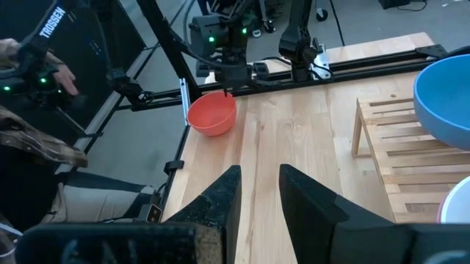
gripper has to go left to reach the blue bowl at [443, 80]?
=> no
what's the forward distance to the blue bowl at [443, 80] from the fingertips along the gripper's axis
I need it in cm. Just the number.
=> 25.0
